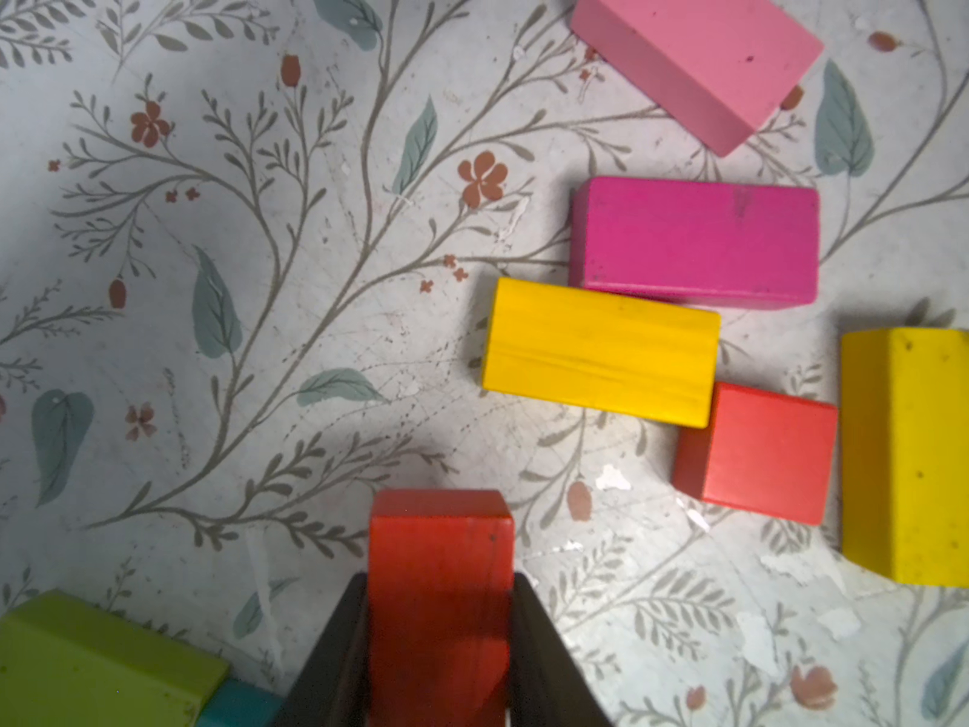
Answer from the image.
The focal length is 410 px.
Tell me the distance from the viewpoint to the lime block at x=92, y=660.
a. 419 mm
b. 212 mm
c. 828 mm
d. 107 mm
d.

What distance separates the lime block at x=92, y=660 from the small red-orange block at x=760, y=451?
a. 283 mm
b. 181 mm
b.

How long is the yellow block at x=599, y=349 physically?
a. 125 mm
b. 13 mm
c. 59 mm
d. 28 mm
c.

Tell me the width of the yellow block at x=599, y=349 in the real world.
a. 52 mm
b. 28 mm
b.

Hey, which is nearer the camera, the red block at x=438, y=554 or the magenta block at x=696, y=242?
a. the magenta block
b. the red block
b.

